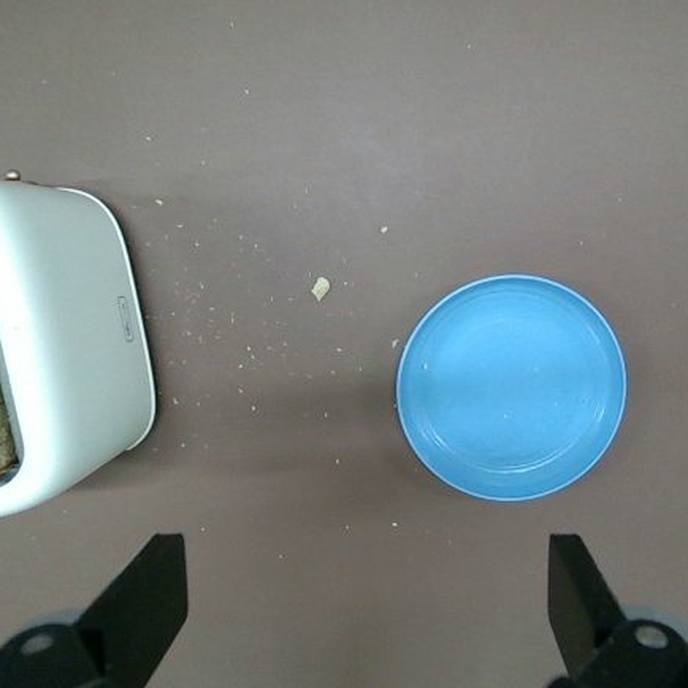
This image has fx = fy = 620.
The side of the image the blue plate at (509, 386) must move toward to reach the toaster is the left.
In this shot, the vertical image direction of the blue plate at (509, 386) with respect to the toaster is down.
